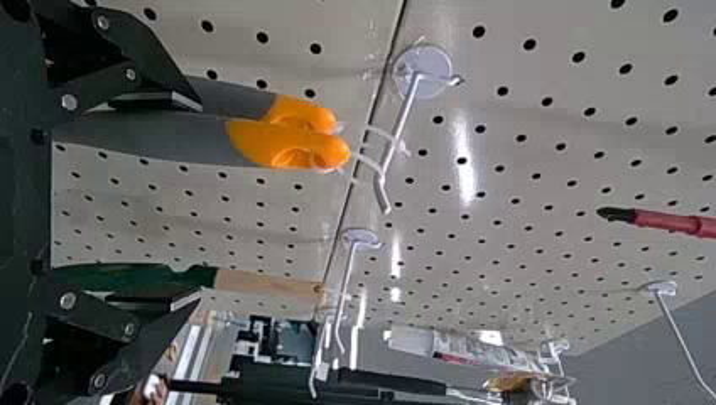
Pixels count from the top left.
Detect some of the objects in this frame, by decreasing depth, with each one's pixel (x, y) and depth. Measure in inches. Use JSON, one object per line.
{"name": "metal pegboard hook", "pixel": [657, 291], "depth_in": 14.8}
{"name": "metal pegboard hook", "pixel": [353, 238], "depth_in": 13.2}
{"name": "white pegboard", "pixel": [108, 206], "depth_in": 12.4}
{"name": "white pegboard", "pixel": [564, 112], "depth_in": 8.8}
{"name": "metal pegboard hook", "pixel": [421, 71], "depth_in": 8.1}
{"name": "red screwdriver", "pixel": [696, 226], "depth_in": 6.5}

